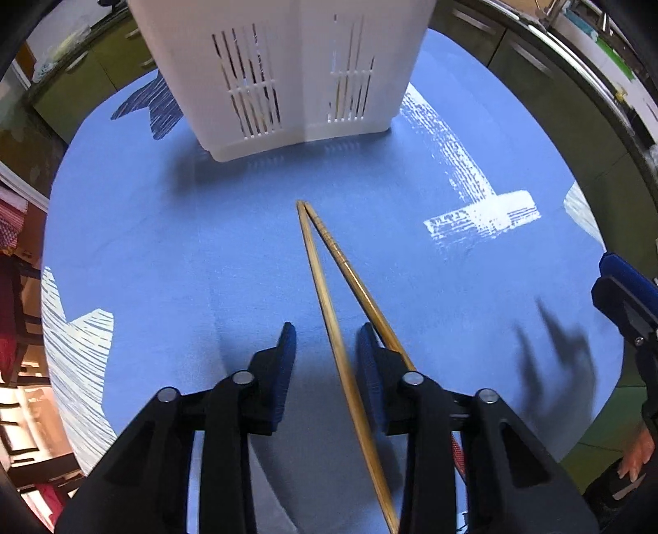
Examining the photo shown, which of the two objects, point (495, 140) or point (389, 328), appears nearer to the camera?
point (389, 328)

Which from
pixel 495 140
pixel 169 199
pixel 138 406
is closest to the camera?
pixel 138 406

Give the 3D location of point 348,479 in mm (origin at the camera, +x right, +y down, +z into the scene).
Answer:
(12, 122, 108)

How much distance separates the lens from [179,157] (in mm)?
161

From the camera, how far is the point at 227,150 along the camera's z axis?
145 mm

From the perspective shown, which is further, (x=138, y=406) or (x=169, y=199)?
(x=169, y=199)

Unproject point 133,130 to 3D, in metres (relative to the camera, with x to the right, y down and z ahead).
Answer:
(-0.201, -0.144, 0.174)

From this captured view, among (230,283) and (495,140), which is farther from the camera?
(495,140)

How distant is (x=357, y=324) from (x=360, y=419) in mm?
53

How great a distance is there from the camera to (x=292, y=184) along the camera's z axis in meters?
0.154

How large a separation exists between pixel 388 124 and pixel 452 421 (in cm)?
18.1

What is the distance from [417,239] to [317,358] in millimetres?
90

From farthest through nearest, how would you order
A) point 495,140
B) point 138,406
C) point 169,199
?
1. point 495,140
2. point 169,199
3. point 138,406

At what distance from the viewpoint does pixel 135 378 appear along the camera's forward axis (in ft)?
0.389

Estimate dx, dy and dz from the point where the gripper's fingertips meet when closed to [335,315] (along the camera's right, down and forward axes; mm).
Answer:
(5, -10, 3)

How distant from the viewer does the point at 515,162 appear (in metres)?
0.170

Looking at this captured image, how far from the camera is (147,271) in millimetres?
137

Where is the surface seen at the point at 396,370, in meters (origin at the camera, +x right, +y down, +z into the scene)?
(0.026, 0.038, 0.088)

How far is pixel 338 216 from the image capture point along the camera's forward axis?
149mm

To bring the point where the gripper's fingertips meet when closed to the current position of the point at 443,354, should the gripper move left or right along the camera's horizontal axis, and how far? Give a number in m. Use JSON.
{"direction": "right", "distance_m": 0.068}

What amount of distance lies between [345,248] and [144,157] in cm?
19.1

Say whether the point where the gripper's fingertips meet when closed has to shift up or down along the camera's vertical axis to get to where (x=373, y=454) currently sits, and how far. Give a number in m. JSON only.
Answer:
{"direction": "down", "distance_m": 0.069}

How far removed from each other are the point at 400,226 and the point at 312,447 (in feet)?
0.457

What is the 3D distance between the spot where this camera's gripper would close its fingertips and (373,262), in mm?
48

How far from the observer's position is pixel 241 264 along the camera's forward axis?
140mm

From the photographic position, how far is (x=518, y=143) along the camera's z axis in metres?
0.178
